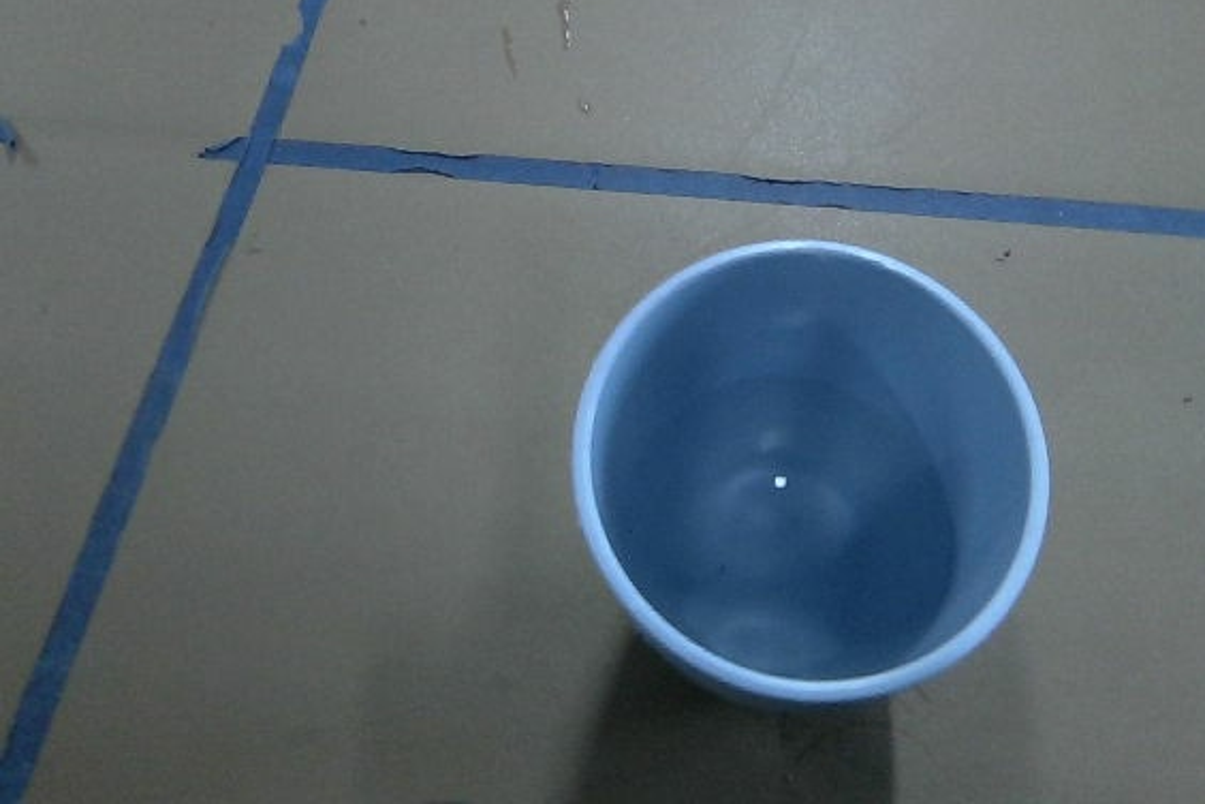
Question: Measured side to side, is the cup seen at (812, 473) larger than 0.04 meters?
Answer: Yes

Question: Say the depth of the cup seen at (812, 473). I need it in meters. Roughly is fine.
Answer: 0.25

